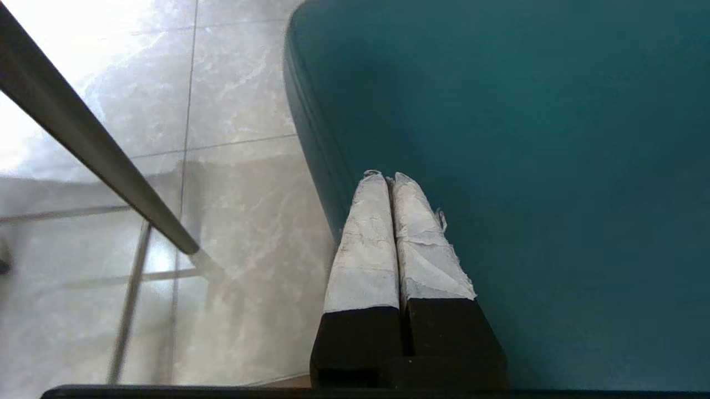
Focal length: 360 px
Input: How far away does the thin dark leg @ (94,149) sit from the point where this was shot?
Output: 0.466 m
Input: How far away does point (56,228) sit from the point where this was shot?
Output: 0.804 m
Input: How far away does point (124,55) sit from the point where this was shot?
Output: 1.179 m
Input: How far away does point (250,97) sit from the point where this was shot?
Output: 1.070 m
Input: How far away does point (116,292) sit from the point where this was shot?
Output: 0.727 m
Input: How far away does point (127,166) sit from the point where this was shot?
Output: 0.527 m
